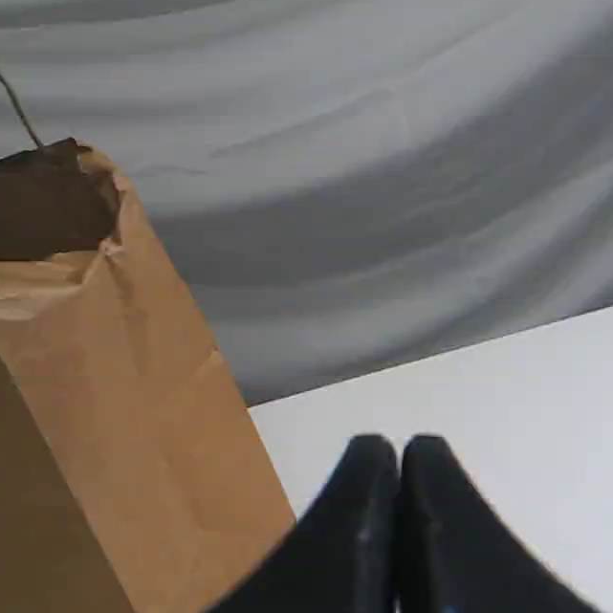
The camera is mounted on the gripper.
Projected onto the approach axis, the distance from the fingertips to the bag seen at (14, 425) comes to 19.9 centimeters.
Relative to the jaws, the side-to-side position of the bag seen at (14, 425) is 14.6 centimeters to the left.
